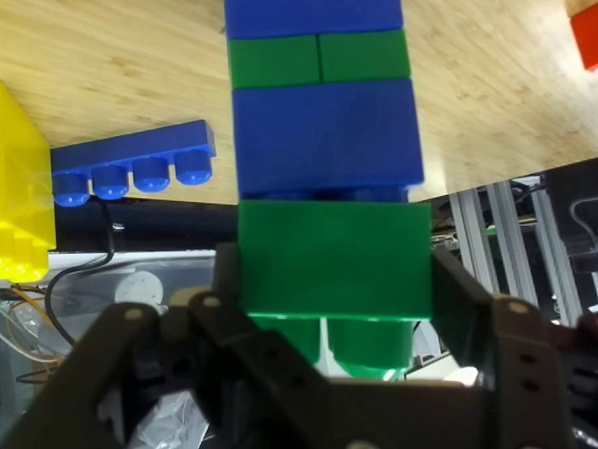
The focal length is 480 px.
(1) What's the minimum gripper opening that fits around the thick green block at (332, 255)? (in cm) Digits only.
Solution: 3.6
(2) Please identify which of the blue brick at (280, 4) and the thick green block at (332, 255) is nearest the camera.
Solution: thick green block
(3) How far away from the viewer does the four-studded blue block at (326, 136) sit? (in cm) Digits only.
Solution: 17.0
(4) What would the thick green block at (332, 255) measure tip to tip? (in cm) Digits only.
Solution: 6.0
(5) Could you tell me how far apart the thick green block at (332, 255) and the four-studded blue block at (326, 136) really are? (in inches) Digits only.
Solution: 1.8
